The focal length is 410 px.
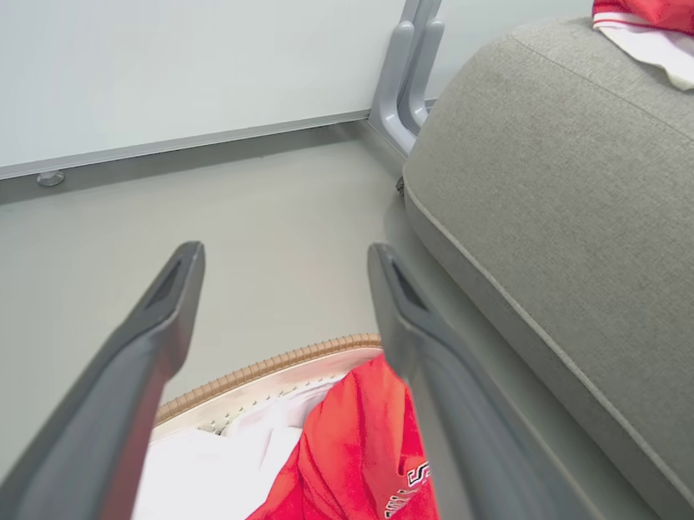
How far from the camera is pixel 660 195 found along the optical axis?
34.3 cm

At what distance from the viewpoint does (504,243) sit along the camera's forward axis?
1.497 feet

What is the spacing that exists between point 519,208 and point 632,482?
0.956 feet

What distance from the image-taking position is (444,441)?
70mm

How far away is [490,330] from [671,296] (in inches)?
9.71

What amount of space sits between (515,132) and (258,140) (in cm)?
46.4

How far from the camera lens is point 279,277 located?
1.811ft

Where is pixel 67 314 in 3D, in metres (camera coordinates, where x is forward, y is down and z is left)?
(0.440, 0.067, 0.330)

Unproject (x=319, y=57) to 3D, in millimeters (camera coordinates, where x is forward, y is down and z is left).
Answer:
(602, -310, 41)

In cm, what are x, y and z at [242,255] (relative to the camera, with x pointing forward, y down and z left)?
(55.9, -0.7, 14.6)

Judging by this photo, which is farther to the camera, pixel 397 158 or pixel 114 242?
pixel 397 158

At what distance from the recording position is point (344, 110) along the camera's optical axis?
71.2 cm

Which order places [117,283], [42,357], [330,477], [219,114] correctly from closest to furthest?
[330,477] → [42,357] → [117,283] → [219,114]

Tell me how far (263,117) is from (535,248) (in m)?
0.429

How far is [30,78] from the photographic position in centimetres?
40.0

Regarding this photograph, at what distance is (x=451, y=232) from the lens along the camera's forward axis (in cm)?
51.2

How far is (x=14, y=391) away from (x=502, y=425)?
0.493 m

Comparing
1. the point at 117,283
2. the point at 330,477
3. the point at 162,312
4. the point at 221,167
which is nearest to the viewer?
the point at 162,312

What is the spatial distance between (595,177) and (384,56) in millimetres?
425

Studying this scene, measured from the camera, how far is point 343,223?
646mm

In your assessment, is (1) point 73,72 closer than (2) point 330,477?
No

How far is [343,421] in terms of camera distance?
338 mm

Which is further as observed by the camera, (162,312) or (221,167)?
(221,167)
